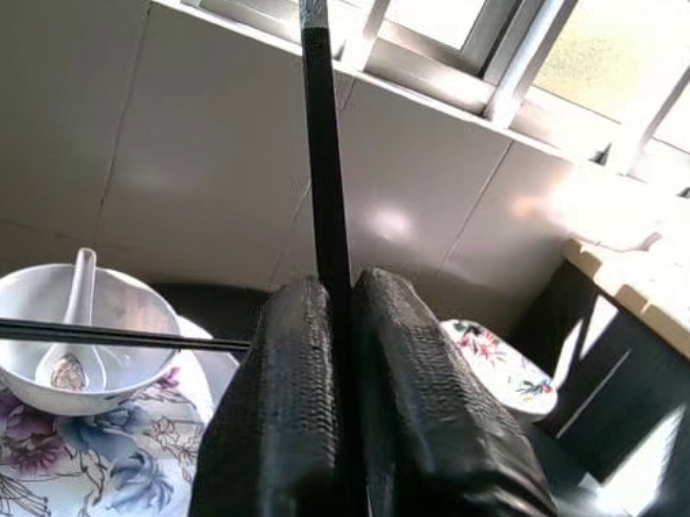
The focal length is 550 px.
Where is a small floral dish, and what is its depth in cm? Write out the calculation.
Position in the image: (508, 365)
Endpoints: (449, 320), (548, 411)
Apparent size = √((548 − 449)² + (411 − 320)²) = 134 px
Actual size ≈ 13.1 cm
Distance = focal length × actual size ÷ apparent size = 550 × 13.1 ÷ 134 = 53.8 cm
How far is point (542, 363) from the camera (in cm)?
68.8
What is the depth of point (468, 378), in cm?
6.6
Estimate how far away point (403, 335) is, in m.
0.07
